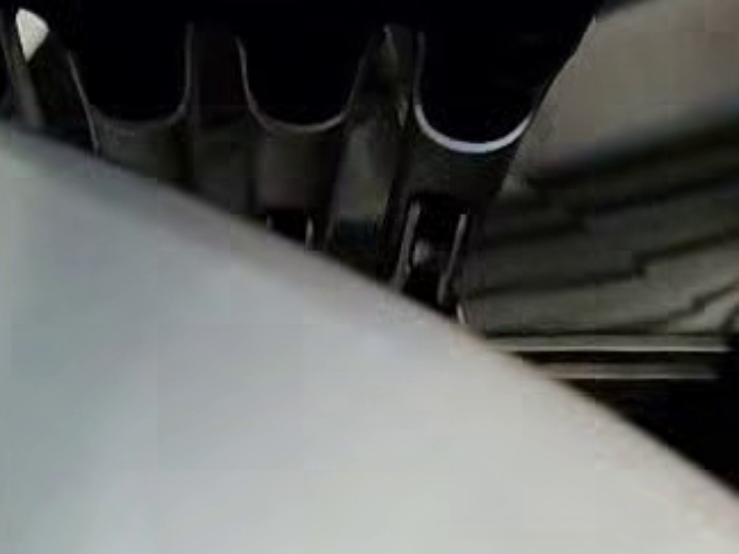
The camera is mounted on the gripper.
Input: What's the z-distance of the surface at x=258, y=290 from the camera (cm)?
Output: Maybe 6.6 cm.
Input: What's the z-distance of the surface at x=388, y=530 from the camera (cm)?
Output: Maybe 7.3 cm.
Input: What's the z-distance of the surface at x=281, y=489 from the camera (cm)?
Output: Maybe 7.3 cm.
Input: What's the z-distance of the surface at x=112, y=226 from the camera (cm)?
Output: Maybe 6.3 cm.
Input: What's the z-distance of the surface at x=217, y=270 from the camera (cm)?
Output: Maybe 6.5 cm.
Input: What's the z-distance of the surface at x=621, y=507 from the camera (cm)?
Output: Maybe 7.0 cm.
